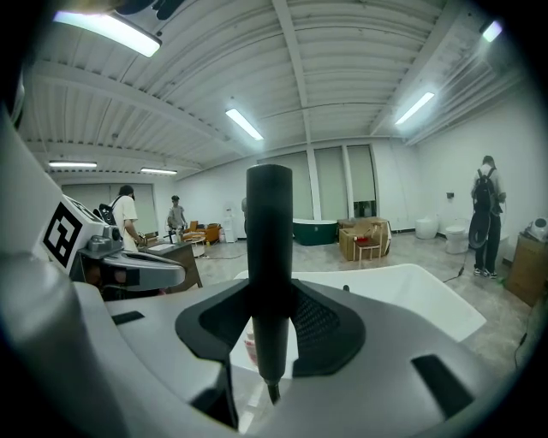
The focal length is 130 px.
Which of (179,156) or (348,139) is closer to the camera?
(348,139)

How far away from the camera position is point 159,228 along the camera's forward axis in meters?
4.593

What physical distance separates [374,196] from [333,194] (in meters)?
1.246

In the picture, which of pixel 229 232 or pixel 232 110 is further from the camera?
pixel 229 232

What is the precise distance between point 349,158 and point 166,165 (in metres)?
5.624

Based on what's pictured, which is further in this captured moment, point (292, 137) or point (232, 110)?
point (292, 137)

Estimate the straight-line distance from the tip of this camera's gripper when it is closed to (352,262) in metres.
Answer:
2.519

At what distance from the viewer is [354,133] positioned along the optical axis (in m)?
2.720

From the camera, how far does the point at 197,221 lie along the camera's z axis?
5125mm

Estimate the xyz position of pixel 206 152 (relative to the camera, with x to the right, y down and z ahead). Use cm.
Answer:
(-203.2, -207.7, 361.0)

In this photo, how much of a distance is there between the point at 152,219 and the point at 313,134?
679.7cm

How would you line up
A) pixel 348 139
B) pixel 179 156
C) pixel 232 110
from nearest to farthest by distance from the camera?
pixel 232 110
pixel 348 139
pixel 179 156

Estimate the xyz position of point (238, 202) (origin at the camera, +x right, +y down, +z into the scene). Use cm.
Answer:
(-112.1, -54.5, 437.0)

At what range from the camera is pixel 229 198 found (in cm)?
445.8

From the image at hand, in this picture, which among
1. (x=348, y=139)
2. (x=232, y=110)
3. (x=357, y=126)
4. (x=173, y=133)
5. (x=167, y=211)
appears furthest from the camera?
(x=167, y=211)

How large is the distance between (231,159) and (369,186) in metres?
4.369

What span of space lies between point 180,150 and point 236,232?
3.197 metres

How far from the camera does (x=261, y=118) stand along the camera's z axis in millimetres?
2135

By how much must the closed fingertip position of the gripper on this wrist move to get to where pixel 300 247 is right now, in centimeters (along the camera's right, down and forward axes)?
(72.9, 68.2, 301.3)

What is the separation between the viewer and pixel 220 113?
194.6 cm

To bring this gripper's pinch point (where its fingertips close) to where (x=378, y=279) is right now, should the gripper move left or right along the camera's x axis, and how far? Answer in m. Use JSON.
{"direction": "right", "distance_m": 0.854}

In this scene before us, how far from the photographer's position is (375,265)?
172.6 centimetres

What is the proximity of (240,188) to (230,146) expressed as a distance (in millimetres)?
1487

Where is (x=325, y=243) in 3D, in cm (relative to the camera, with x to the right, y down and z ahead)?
(138.6, 64.1, 309.8)

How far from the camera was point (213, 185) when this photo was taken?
462.0 cm

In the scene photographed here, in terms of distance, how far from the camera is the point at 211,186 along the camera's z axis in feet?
15.327

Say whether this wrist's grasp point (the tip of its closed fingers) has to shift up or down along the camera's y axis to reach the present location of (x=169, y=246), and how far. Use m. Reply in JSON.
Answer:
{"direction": "down", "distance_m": 0.326}
